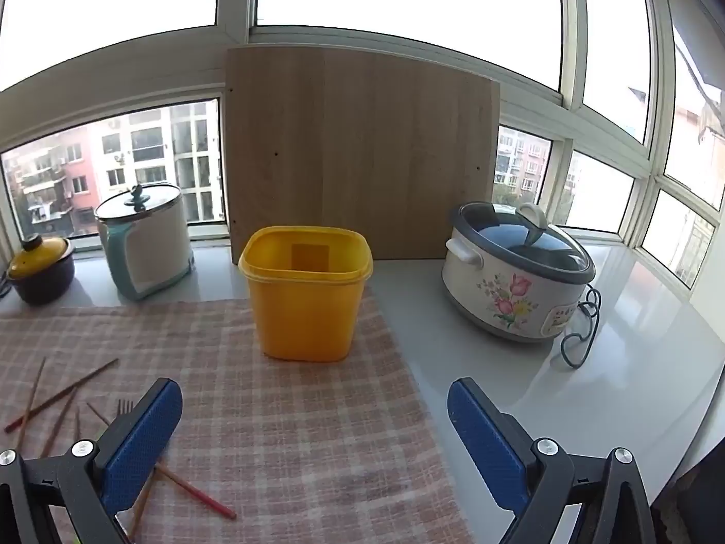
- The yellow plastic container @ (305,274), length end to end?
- Approx. 17.2 cm.
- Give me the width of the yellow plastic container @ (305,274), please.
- Approx. 12.1 cm.
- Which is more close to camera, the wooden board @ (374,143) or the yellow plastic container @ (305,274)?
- The yellow plastic container.
